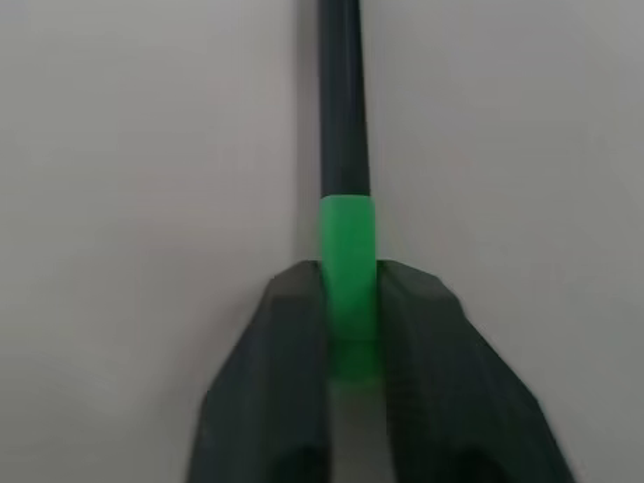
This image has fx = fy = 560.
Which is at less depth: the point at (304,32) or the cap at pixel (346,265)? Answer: the cap at pixel (346,265)
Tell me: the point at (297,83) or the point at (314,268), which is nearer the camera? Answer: the point at (314,268)
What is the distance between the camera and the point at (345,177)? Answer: about 9.4 cm
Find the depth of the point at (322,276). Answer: about 8.7 cm
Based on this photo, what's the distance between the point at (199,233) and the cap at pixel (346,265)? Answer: about 2.9 cm
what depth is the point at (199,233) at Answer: about 10.0 cm
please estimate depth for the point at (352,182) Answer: about 9.4 cm
